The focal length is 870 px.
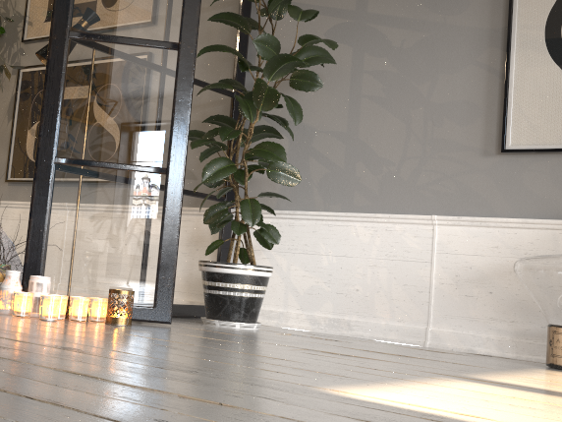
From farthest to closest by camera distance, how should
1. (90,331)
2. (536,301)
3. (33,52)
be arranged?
(33,52)
(536,301)
(90,331)

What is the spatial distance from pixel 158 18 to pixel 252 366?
75.0 inches

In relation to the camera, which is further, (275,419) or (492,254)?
(492,254)

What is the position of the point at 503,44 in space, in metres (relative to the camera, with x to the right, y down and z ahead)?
(1.00, -0.76, 4.03)

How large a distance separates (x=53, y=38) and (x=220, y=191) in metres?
1.12

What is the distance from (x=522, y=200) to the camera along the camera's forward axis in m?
3.91

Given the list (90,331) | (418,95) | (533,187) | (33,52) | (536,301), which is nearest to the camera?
(90,331)

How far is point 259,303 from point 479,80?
1.44 m

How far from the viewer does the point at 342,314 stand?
433 centimetres

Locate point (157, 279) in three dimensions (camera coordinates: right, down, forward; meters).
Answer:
(-0.53, 0.29, 3.69)

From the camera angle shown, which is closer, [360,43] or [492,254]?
[492,254]

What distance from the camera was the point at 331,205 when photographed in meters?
4.43

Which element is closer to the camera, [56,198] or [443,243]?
[56,198]

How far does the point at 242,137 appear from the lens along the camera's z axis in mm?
4281

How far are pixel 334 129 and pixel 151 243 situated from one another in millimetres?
1255

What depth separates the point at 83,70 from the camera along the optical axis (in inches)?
145

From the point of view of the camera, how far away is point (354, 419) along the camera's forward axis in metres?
1.68

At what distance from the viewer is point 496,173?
3.99m

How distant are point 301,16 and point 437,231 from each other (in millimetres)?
1174

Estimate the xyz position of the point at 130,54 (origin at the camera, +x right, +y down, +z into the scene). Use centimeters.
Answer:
(-66, -68, 373)

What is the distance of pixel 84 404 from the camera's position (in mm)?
1501

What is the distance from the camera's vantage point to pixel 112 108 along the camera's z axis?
3.70 meters

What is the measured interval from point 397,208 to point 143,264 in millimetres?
1282
